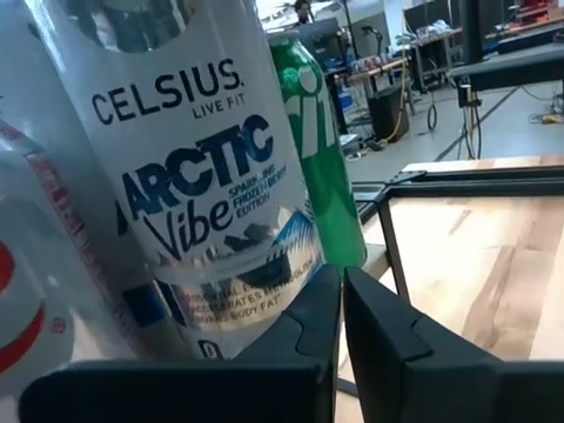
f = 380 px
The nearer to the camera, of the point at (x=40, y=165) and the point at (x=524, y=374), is the point at (x=524, y=374).
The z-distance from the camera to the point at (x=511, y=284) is 14.6 inches.
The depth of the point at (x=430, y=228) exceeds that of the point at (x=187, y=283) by 16.4 inches.
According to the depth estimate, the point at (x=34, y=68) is 4.3 inches from the camera.
